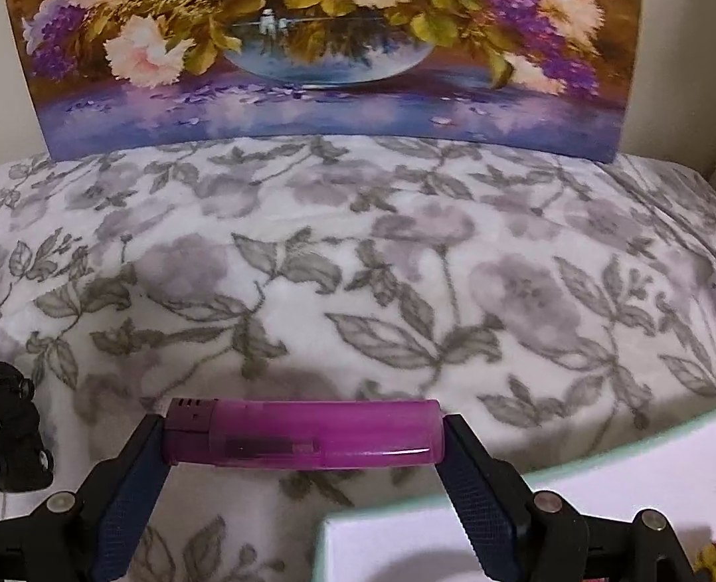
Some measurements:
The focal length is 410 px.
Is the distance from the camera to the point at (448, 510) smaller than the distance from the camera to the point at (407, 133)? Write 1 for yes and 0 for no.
1
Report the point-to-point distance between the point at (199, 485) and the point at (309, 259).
142 mm
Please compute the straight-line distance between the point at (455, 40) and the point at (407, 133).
95 mm
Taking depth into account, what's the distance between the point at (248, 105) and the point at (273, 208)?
118 mm
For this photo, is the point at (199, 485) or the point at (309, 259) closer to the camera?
The point at (199, 485)
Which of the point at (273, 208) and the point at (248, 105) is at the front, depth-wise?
The point at (273, 208)
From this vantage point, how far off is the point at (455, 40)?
277 mm
